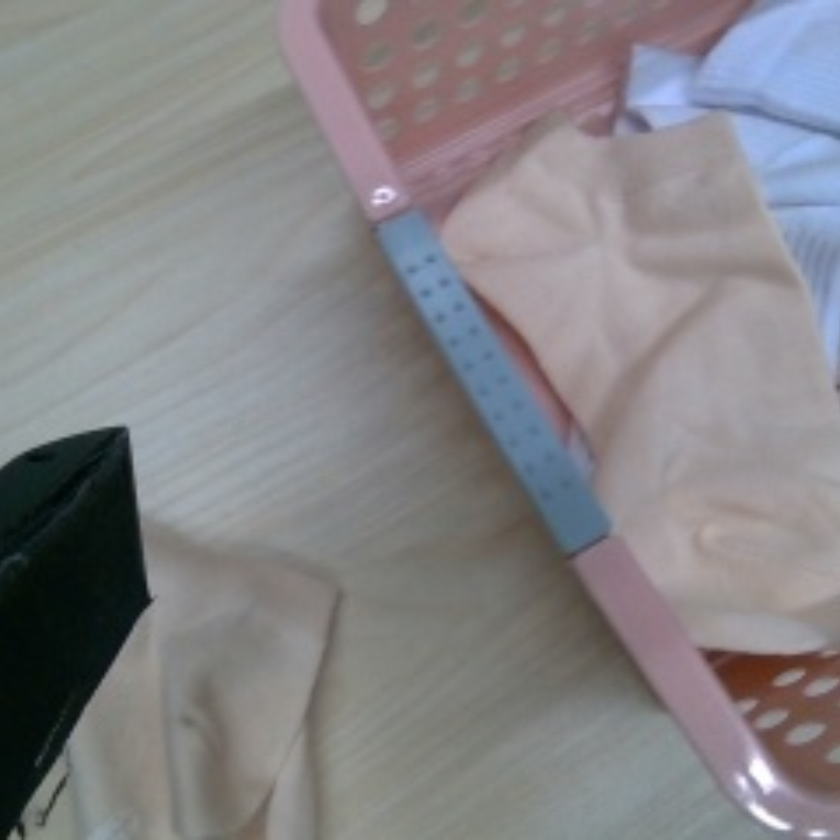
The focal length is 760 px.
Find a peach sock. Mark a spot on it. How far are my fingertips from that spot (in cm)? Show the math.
Where the fingertips would meet: at (492, 470), depth ≈ 11.4 cm
Peach sock: at (666, 369), depth ≈ 21.8 cm
Ahead = object depth - fingertip depth = 21.8 - 11.4 = 10.4 cm
Right of the fingertips ≈ 5.9 cm
Down from the fingertips ≈ -2.2 cm
Straight-line distance = √(ahead² + right² + down²) = √(10.4² + 5.9² + (-2.2)²) = 12.2 cm
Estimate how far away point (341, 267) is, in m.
0.252
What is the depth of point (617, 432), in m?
0.217
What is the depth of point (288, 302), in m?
0.249
